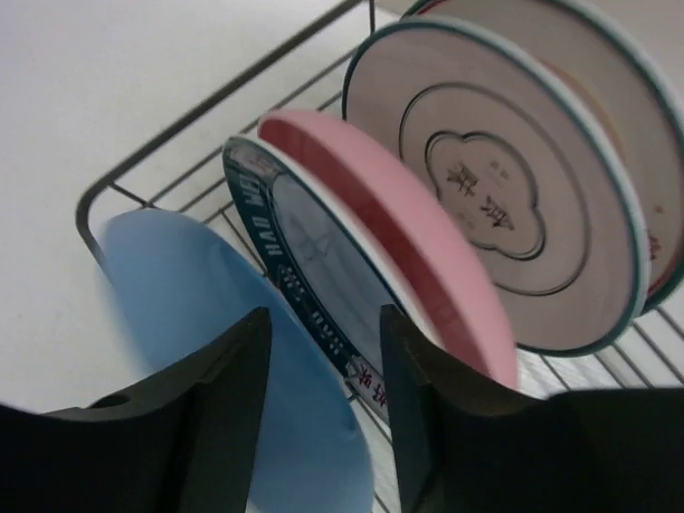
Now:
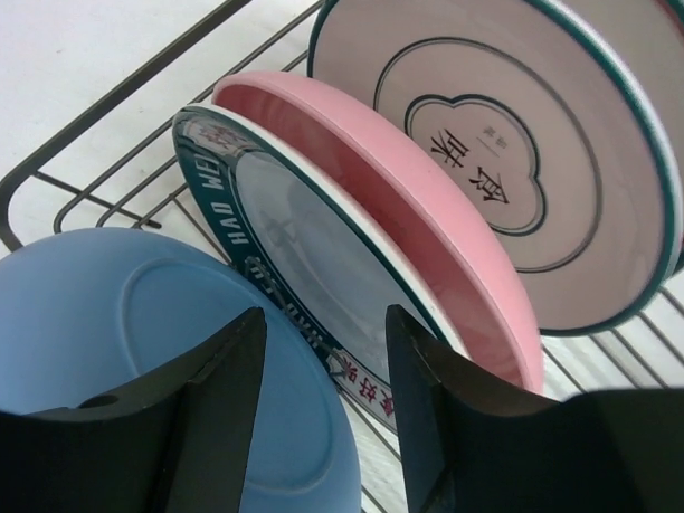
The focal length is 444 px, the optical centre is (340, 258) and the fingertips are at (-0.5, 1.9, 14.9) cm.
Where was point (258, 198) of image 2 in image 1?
[291, 215]
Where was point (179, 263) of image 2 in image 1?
[220, 264]
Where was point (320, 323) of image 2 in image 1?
[341, 331]
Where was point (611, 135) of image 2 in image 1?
[589, 176]
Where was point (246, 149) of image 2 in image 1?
[280, 172]
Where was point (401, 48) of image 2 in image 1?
[420, 91]
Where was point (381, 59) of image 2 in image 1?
[403, 100]
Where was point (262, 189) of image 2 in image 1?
[294, 208]
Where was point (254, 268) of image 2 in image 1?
[285, 278]
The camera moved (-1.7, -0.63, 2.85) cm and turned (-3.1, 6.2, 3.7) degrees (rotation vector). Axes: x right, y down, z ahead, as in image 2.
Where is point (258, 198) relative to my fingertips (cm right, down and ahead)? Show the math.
In image 1: (291, 215)
Lens distortion: small
Without the rotation = (291, 215) rotated by (3.1, -6.2, -3.7) degrees = (238, 194)
Disparity in x = 238 - 258 = -20 px
Pixels from centre = 238 - 340 = -102 px
Depth = (focal length · move right - pixels from centre · move ahead) / disparity = (444 · (-1.7) - (-102) · 2.85) / (-20) = (-754.8 - (-290.7)) / (-20) = -464.1 / (-20) = 23.2 cm
Right of the camera = (x - centre x) · depth / focal length = (258 - 340) · 23.2 / 444 = -4.3 cm
Down from the camera = (y - centre y) · depth / focal length = (198 - 258) · 23.2 / 444 = -3.1 cm
Offset = (right, down, depth) - fingertips = (-4.3, -3.1, 23.2) - (-0.5, 1.9, 14.9) = (-3.8, -5.0, 8.3) cm
Between the fingers? no
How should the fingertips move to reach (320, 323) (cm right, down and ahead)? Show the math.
In image 1: (341, 331)
Lens distortion: small
Without the rotation = (341, 331) rotated by (3.1, -6.2, -3.7) degrees = (297, 308)
Disparity in x = 297 - 320 = -23 px
Pixels from centre = 297 - 340 = -43 px
Depth = (focal length · move right - pixels from centre · move ahead) / disparity = (444 · (-1.7) - (-43) · 2.85) / (-23) = (-754.8 - (-122.55)) / (-23) = -632.25 / (-23) = 27.5 cm
Right of the camera = (x - centre x) · depth / focal length = (320 - 340) · 27.5 / 444 = -1.2 cm
Down from the camera = (y - centre y) · depth / focal length = (323 - 258) · 27.5 / 444 = 4.0 cm
Offset = (right, down, depth) - fingertips = (-1.2, 4.0, 27.5) - (-0.5, 1.9, 14.9) = (-0.7, 2.1, 12.6) cm
Between the fingers? no
